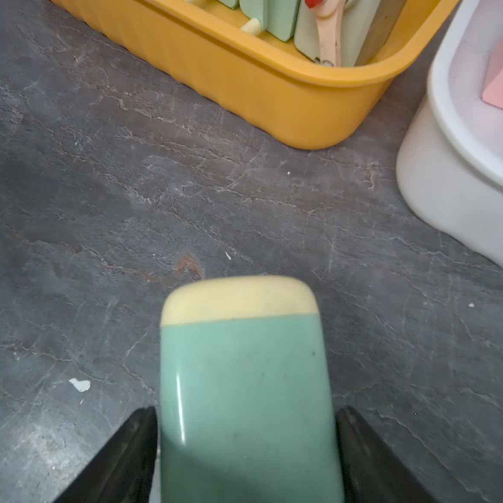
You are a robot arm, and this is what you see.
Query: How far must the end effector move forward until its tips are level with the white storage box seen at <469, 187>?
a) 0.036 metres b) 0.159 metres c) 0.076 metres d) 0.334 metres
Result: c) 0.076 metres
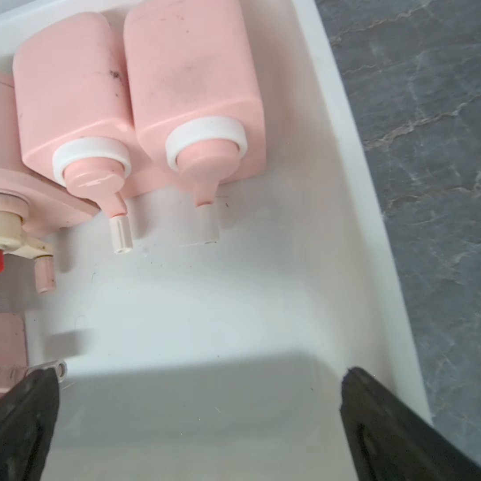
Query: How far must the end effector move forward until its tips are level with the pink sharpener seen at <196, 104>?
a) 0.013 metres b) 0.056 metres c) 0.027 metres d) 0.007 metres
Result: b) 0.056 metres
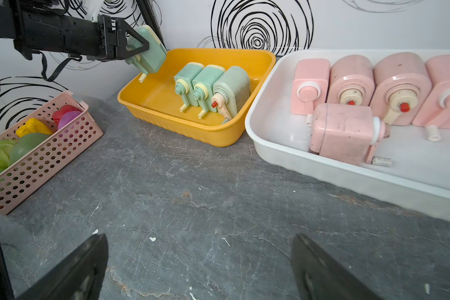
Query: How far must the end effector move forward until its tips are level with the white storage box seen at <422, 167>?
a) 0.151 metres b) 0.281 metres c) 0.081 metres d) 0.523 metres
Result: a) 0.151 metres
